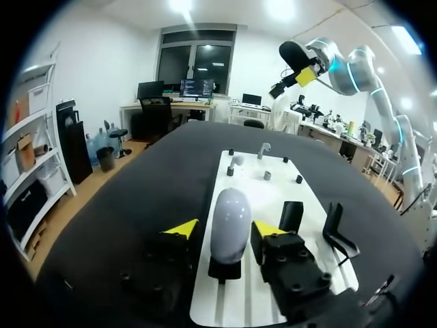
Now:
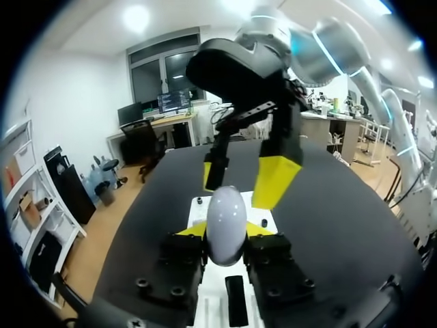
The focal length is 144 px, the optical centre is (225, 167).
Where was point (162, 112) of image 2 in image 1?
[182, 96]
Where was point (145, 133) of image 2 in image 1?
[161, 110]
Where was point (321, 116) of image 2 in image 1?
[335, 135]
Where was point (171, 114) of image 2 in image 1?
[190, 100]
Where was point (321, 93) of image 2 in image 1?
[338, 116]
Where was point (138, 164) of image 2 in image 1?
[144, 140]
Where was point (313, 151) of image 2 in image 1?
[329, 151]
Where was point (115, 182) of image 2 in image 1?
[118, 151]
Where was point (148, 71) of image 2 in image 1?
[177, 55]
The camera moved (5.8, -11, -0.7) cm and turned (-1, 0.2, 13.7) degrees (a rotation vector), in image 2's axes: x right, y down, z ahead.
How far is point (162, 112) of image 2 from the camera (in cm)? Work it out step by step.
In image 1: (182, 96)
Lens distortion: too large to triangulate
Depth by eye ≈ 215.4 cm
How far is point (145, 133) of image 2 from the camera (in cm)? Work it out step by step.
In image 1: (161, 110)
Lens distortion: too large to triangulate
Depth by eye ≈ 155.2 cm
